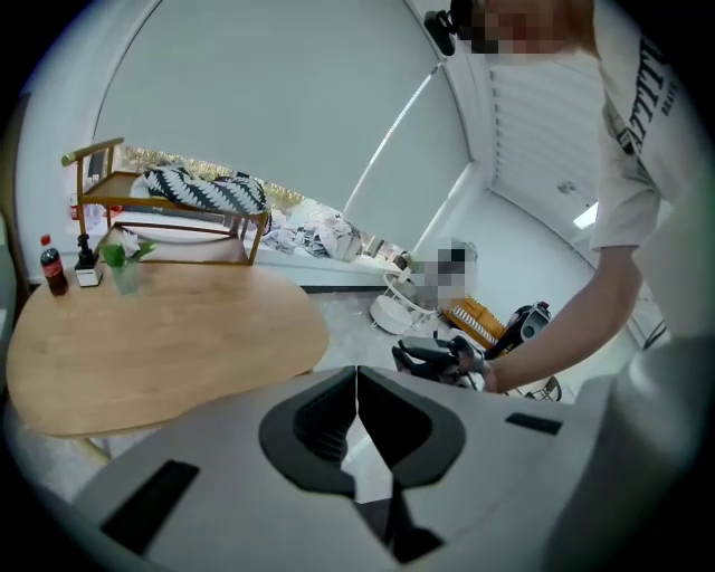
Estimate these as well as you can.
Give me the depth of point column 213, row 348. 0.321 metres
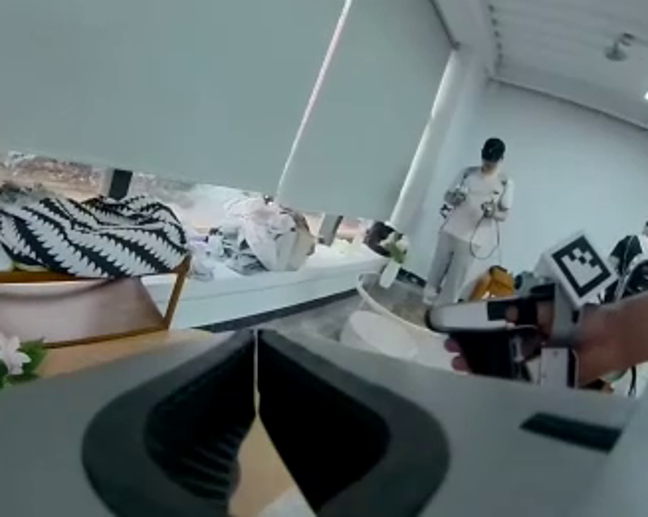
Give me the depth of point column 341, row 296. 2.521 metres
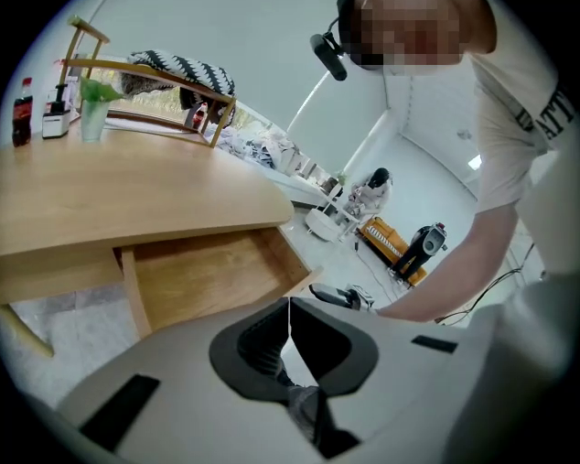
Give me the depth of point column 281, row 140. 1.126 metres
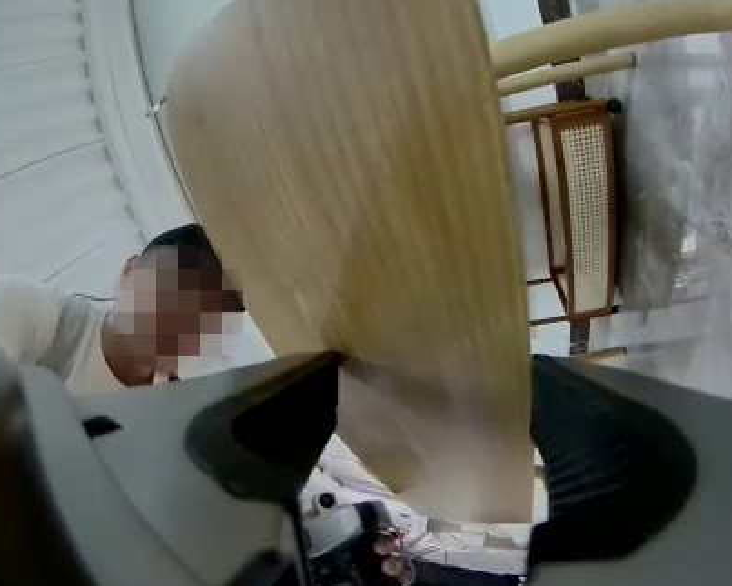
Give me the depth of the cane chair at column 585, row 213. 0.504 metres
